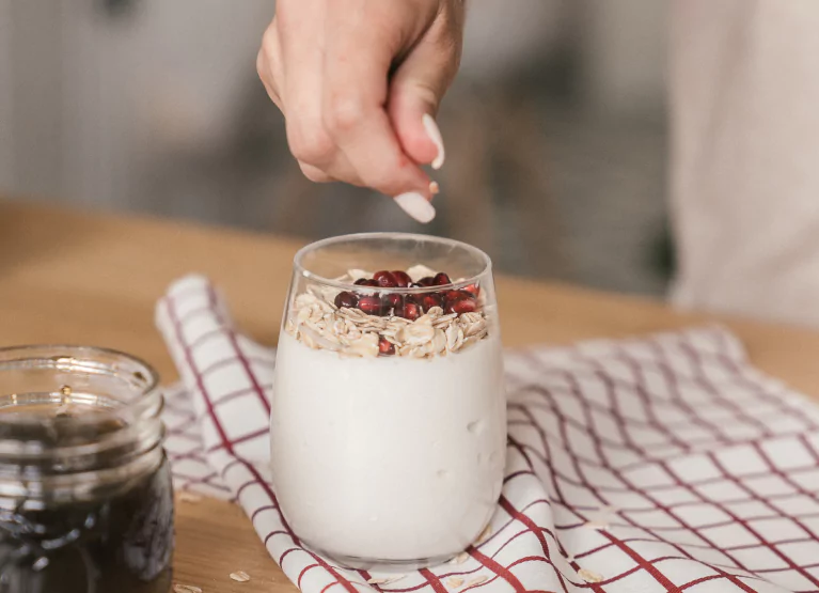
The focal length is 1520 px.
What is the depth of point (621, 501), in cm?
61.5
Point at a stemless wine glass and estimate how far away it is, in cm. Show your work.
Pixel: (390, 400)
Endpoints: (387, 560), (393, 233)
Apparent size = √((393 − 387)² + (560 − 233)²) = 327 px
True size ≈ 11.3 cm
Depth = focal length × true size ÷ apparent size = 1520 × 11.3 ÷ 327 = 52.5 cm
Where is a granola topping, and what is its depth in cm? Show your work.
Pixel: (390, 315)
Endpoints: (287, 320), (484, 315)
Apparent size = √((484 − 287)² + (320 − 315)²) = 197 px
True size ≈ 6.7 cm
Depth = focal length × true size ÷ apparent size = 1520 × 6.7 ÷ 197 = 51.7 cm
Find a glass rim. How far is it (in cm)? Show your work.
Pixel: (389, 236)
Endpoints: (293, 262), (491, 264)
Apparent size = √((491 − 293)² + (264 − 262)²) = 198 px
True size ≈ 7.1 cm
Depth = focal length × true size ÷ apparent size = 1520 × 7.1 ÷ 198 = 54.5 cm
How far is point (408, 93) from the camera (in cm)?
53.0
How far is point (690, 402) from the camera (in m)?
0.728
